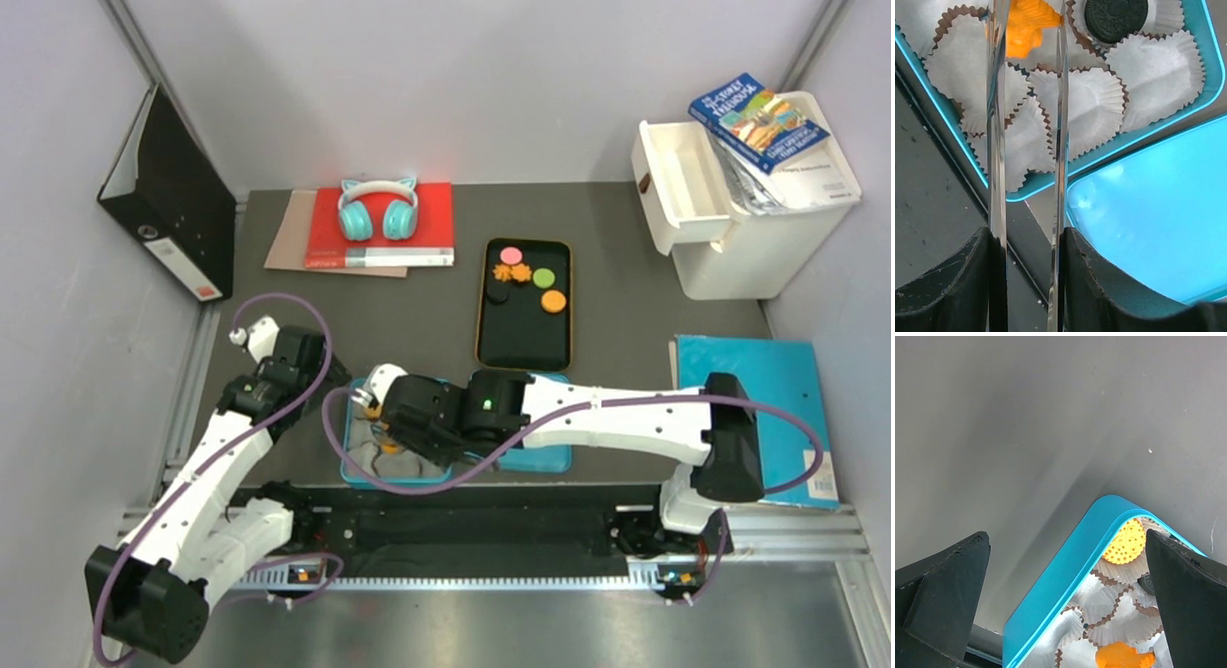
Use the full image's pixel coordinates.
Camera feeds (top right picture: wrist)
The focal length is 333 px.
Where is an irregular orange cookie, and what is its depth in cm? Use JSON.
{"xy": [1025, 21], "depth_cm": 18.7}
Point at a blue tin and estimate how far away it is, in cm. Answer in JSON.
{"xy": [1210, 76], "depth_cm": 23.7}
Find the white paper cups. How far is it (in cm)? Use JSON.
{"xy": [1140, 63], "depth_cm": 26.3}
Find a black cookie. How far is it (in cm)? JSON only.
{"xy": [1116, 8], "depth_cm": 24.1}
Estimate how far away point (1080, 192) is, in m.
0.30
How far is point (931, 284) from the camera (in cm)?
8.3
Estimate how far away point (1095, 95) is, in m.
0.26
